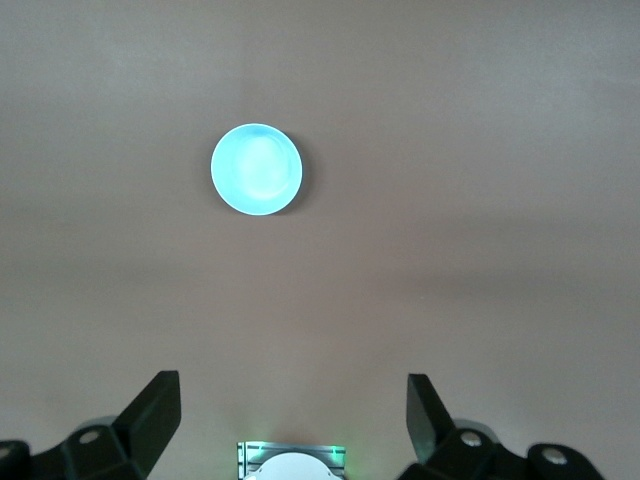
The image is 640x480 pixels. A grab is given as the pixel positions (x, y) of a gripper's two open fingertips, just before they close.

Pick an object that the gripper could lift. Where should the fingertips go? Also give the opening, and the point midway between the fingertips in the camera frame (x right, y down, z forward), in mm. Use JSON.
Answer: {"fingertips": [[231, 124], [246, 147]], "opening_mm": 36, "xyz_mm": [-113, -144, 524]}

